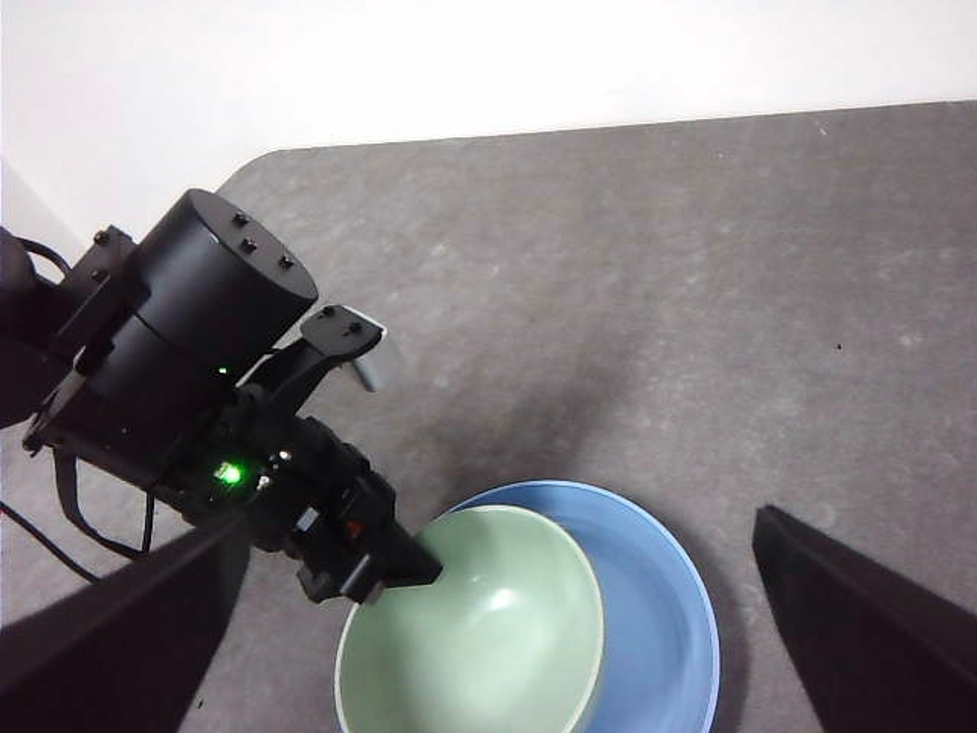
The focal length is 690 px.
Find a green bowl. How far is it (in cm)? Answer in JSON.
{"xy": [493, 648], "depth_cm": 37.2}
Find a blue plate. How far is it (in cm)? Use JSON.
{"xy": [660, 683], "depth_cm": 34.4}
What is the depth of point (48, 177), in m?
1.261
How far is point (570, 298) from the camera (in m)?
0.569
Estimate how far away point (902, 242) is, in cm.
49.8
